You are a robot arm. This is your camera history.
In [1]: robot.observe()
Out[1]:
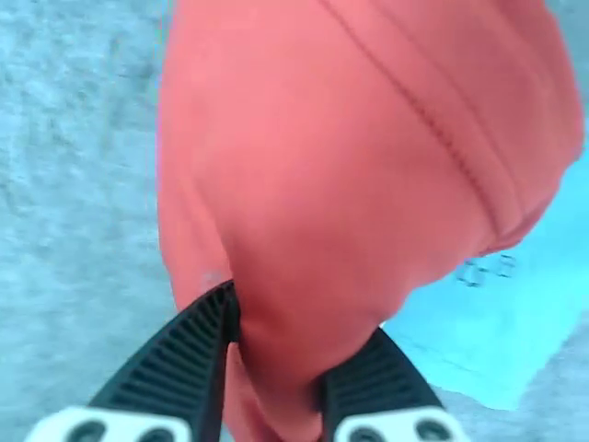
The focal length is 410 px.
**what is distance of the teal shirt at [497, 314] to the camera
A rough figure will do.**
The estimated depth of the teal shirt at [497, 314] from the camera is 229 millimetres.

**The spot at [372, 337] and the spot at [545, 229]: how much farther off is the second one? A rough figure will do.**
Relative to the camera, the spot at [545, 229] is deeper than the spot at [372, 337] by 114 millimetres.

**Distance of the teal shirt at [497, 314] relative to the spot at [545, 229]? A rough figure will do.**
distance from the spot at [545, 229] to the teal shirt at [497, 314] is roughly 52 millimetres

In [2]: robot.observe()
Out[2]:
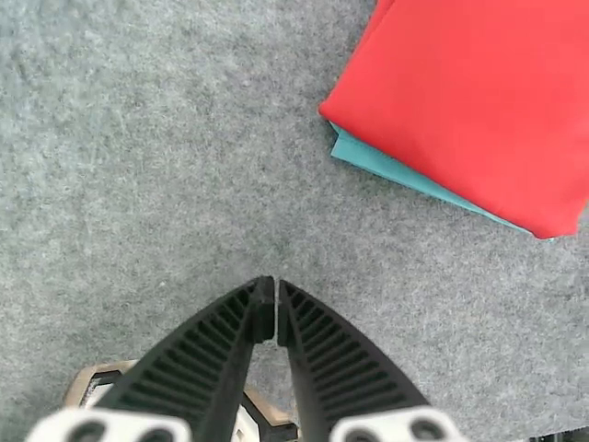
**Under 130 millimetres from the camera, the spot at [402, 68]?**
No.

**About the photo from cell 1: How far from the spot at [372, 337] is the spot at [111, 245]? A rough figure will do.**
A string stretched from the spot at [111, 245] to the spot at [372, 337] would measure 181 millimetres.

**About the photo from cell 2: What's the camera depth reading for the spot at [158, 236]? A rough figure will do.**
In camera coordinates, the spot at [158, 236] has a depth of 234 millimetres.

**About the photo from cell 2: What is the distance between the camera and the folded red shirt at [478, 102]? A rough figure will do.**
The folded red shirt at [478, 102] is at a depth of 216 millimetres.

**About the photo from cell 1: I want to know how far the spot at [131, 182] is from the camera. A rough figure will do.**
Seen from the camera, the spot at [131, 182] lies at a depth of 225 millimetres.

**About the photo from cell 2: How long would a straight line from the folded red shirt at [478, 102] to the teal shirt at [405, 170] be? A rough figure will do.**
Measured in 3D, the distance from the folded red shirt at [478, 102] to the teal shirt at [405, 170] is 50 millimetres.

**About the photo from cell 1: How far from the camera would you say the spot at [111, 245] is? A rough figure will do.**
The depth of the spot at [111, 245] is 233 millimetres.

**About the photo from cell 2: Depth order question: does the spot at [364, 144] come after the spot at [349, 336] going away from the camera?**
Yes.

